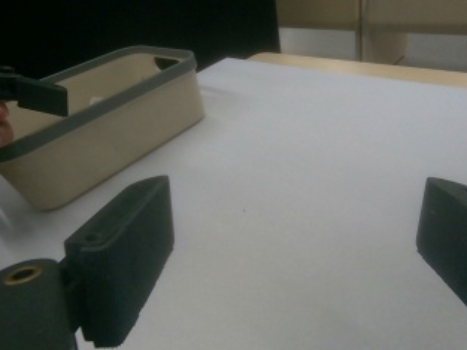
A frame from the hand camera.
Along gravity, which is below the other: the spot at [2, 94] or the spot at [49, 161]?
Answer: The spot at [49, 161].
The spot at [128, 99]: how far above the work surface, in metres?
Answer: 0.077 metres.
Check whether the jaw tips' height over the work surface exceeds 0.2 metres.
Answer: No.
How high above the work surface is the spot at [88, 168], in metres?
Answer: 0.026 metres.
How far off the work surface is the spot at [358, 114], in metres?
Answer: 0.000 metres.
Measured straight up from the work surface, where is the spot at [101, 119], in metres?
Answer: 0.071 metres.
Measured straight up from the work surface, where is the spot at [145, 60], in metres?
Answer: 0.066 metres.
